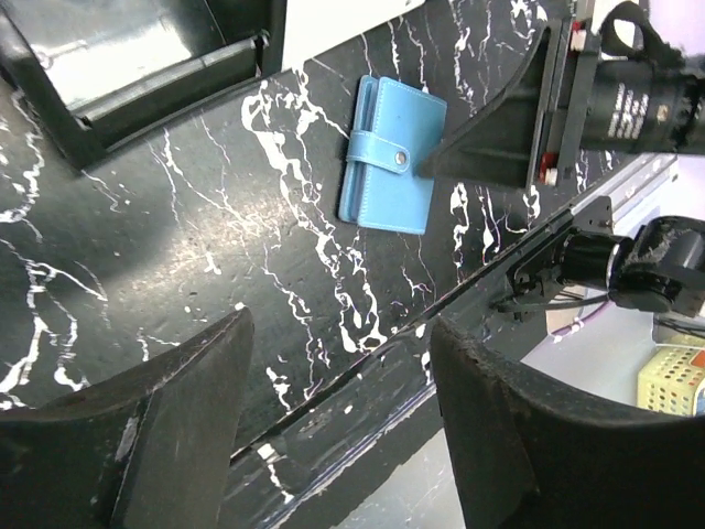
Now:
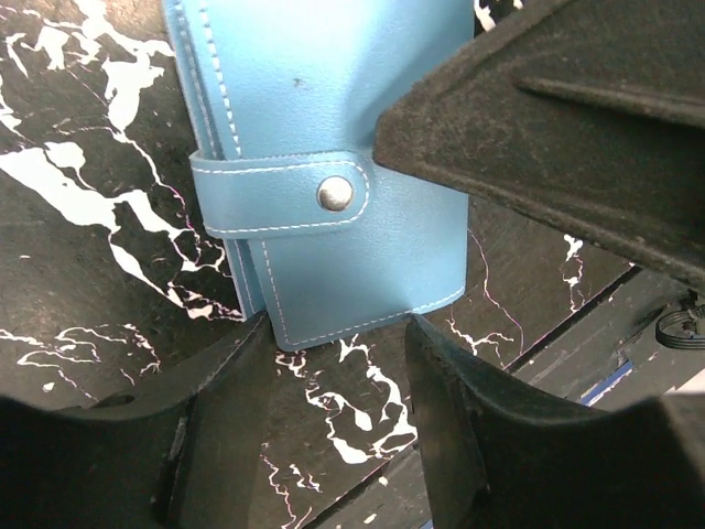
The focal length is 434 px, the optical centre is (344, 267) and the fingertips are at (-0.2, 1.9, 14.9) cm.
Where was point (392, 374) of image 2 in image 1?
[374, 292]
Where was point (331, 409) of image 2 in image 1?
[344, 305]
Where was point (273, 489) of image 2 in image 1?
[306, 355]
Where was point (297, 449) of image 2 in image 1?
[324, 327]
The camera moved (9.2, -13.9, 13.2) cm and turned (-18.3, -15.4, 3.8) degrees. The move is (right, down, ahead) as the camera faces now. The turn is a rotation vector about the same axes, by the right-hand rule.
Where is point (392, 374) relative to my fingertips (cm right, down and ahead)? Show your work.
Match in image 1: (374, 292)
Lens distortion: small
With the camera's turn undone = (374, 292) rotated by (18.3, 15.4, -3.8) degrees = (498, 141)
Parallax in y = 141 - 374 = -233 px
Pixels from centre = 141 - 267 = -126 px
Depth = (focal length * move down - pixels from centre * move ahead) / parallax = (434 * (-13.9) - (-126) * 13.2) / (-233) = (-6032.6 - (-1663.2)) / (-233) = -4369.4 / (-233) = 18.8 cm
Right of the camera = (x - centre x) * depth / focal length = (392 - 344) * 18.8 / 434 = 2.1 cm
Down from the camera = (y - centre y) * depth / focal length = (374 - 267) * 18.8 / 434 = 4.6 cm
Offset = (right, down, depth) - fingertips = (2.1, 4.6, 18.8) - (-0.2, 1.9, 14.9) = (2.3, 2.7, 3.9) cm
If I closed now, would that point be between the fingertips? no
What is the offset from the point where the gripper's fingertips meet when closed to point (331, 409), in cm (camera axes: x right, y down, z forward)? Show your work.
Match in image 1: (344, 305)
Lens distortion: small
With the camera's turn undone = (344, 305) rotated by (18.3, 15.4, -3.8) degrees = (464, 158)
Parallax in y = 158 - 409 = -251 px
Pixels from centre = 158 - 267 = -109 px
Depth = (focal length * move down - pixels from centre * move ahead) / parallax = (434 * (-13.9) - (-109) * 13.2) / (-251) = (-6032.6 - (-1438.8)) / (-251) = -4593.8 / (-251) = 18.3 cm
Right of the camera = (x - centre x) * depth / focal length = (331 - 344) * 18.3 / 434 = -0.5 cm
Down from the camera = (y - centre y) * depth / focal length = (409 - 267) * 18.3 / 434 = 6.0 cm
Offset = (right, down, depth) - fingertips = (-0.5, 6.0, 18.3) - (-0.2, 1.9, 14.9) = (-0.3, 4.1, 3.4) cm
If I closed now, would that point be between the fingertips? no
